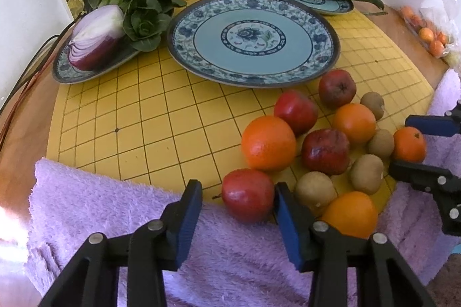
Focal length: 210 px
(1) If pixel size alone were used to judge real size, would that method overestimate or underestimate the red apple relative to the red onion?
Solution: overestimate
(2) Pulled directly away from the camera, would the red onion lead the way ahead of the red apple?
Solution: yes
(3) Swinging the camera left or right: which one points it more at the red onion?
Solution: left
(4) Suppose a sheet of paper hides the photo's right half. Would most of the red onion be hidden?
Solution: no
(5) Cropping away the lower part of the picture bit by bit, which of the red onion or the red apple is the last to remain?
Solution: the red onion
